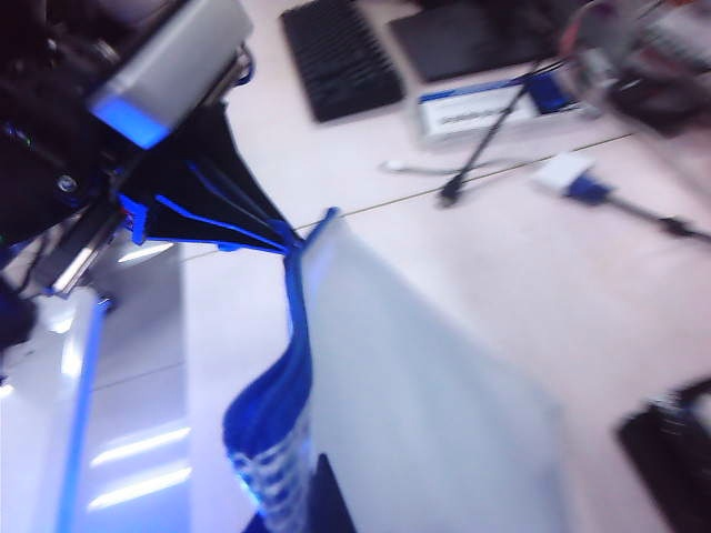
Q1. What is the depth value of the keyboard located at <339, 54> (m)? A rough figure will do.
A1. About 0.77 m.

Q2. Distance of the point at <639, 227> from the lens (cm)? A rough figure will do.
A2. About 51 cm.

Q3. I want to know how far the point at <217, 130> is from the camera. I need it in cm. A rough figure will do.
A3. About 25 cm.

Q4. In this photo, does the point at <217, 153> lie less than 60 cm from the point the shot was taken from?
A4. Yes.

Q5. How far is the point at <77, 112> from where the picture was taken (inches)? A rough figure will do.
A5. About 9 in.

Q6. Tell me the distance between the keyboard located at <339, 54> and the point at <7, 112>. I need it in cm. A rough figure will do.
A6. About 62 cm.

